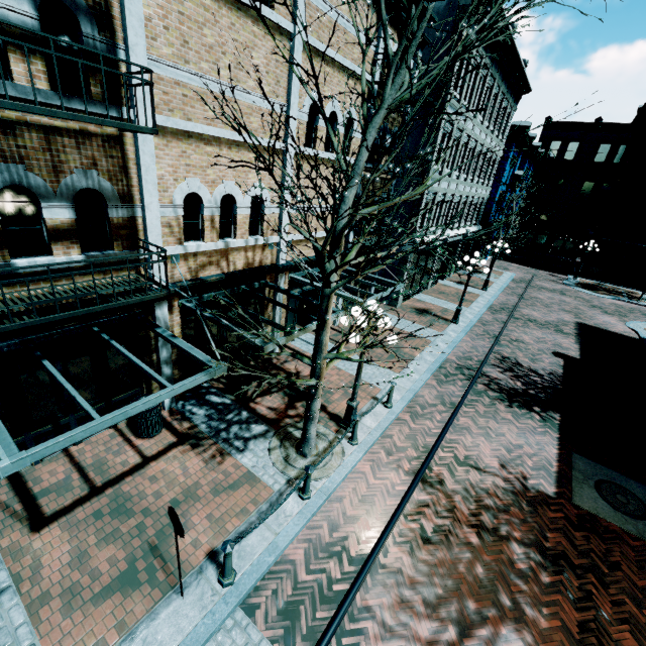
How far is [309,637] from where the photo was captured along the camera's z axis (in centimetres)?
485

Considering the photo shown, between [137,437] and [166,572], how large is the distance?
10.8 ft

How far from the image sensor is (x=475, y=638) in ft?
16.7

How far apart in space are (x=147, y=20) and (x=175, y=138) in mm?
1763

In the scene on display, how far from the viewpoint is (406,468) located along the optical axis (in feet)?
26.1

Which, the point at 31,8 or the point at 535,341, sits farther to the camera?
the point at 535,341

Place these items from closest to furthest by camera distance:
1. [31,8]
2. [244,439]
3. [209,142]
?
[31,8] < [209,142] < [244,439]

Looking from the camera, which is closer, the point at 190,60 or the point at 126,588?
the point at 126,588

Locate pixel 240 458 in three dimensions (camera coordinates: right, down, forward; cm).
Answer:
(-189, 312, 743)

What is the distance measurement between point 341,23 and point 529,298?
69.9 feet

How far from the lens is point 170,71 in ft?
19.8

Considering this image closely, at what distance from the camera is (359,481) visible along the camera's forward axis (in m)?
7.44

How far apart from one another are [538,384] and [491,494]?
266 inches

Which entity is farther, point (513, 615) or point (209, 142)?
point (209, 142)

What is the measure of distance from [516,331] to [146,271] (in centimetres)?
1745

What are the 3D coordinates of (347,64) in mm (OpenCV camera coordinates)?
(737, -7715, 9625)

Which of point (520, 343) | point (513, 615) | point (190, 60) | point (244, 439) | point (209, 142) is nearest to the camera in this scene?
point (513, 615)

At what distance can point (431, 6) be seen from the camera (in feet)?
14.4

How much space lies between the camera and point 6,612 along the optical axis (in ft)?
15.0

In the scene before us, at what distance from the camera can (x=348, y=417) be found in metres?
8.55

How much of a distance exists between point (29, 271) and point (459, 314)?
16256mm

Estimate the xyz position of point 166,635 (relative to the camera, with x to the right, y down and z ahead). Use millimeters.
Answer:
(-2217, 4413, 4562)

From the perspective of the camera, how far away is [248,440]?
26.1ft
